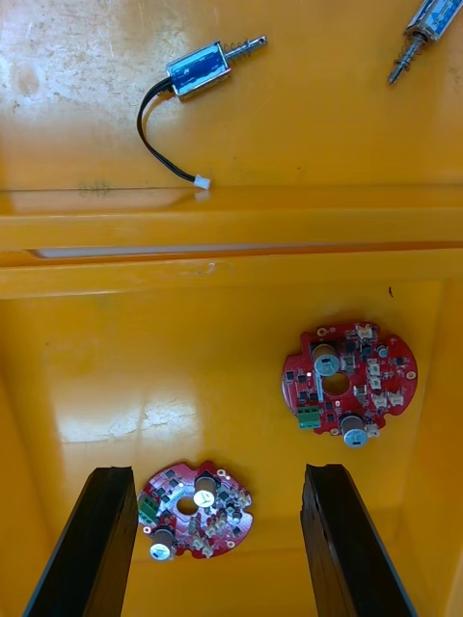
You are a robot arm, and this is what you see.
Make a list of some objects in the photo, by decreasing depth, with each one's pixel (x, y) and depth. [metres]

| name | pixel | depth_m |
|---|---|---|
| red circuit board | [215, 530] | 0.301 |
| red circuit board | [379, 375] | 0.253 |
| yellow plastic bin | [149, 321] | 0.249 |

